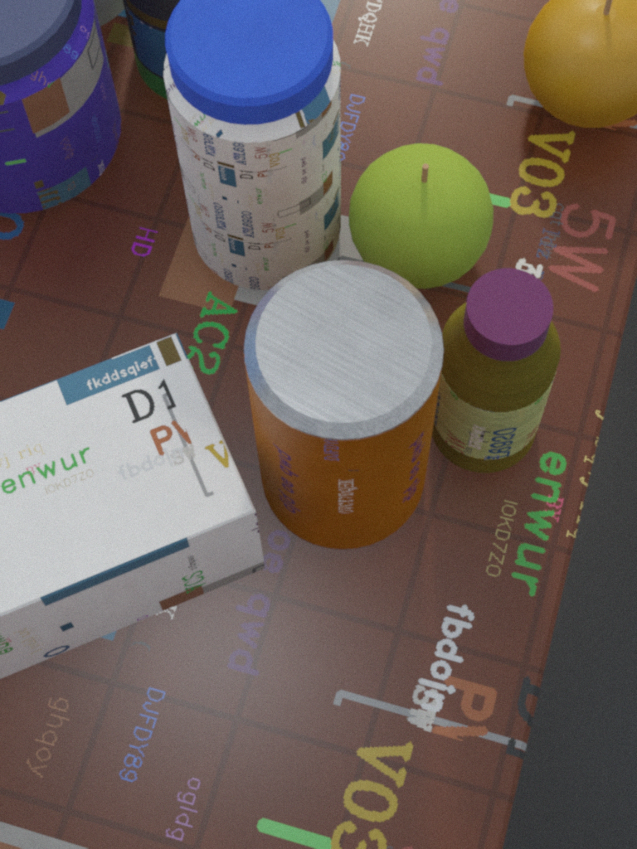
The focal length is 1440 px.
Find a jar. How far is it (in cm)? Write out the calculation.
Position in the image: (257, 133)
Edge pixels: (177, 145), (340, 145)
Size in the image = 340 - 177 = 163 px
True size ≈ 6.3 cm
Depth = focal length · true size / size in the image = 1440 · 6.3 / 163 = 55.7 cm
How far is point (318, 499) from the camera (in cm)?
52.1
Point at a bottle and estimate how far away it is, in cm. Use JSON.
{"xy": [496, 371], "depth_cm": 51.1}
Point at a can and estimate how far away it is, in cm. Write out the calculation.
Position in the image: (343, 400)
Edge pixels: (249, 391), (434, 417)
Size in the image = √((434 - 249)² + (417 - 391)²) = 187 px
True size ≈ 6.6 cm
Depth = focal length · true size / size in the image = 1440 · 6.6 / 187 = 50.8 cm
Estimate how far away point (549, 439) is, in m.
0.592
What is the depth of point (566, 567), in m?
0.572
